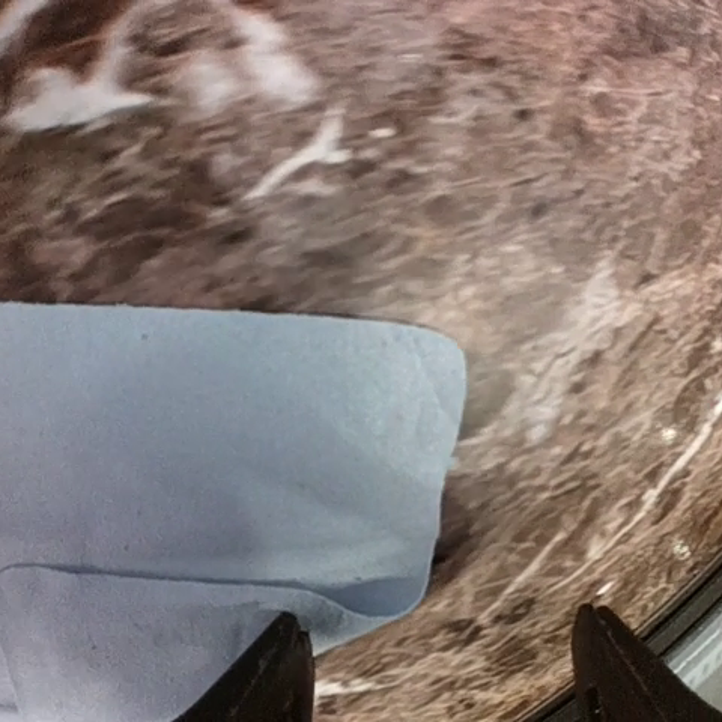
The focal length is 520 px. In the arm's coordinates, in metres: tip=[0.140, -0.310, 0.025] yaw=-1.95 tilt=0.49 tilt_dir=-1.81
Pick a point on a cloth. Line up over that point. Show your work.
Cloth: at (185, 474)
Going straight down, the gripper lands at: (417, 599)
Error right in the picture ≈ -0.038 m
Error up in the picture ≈ 0.041 m
Picture right, in the arm's axes = (cos(yaw), sin(yaw)) = (cos(-1.95), sin(-1.95)) = (-0.370, -0.929)
Picture up, in the arm's axes = (-sin(yaw), cos(yaw)) = (0.929, -0.370)
Move = error right × picture right + error up × picture up = -0.038 × (-0.370, -0.929) + 0.041 × (0.929, -0.370) = (0.052, 0.020) m
Target = tip + move = (0.140, -0.310) + (0.052, 0.020) = (0.192, -0.290) m
Distance to move = √(0.052² + 0.020²) = 0.056 m
Lined up to begin with (within 0.02 m)? 0.056 ≥ 0.02, so no
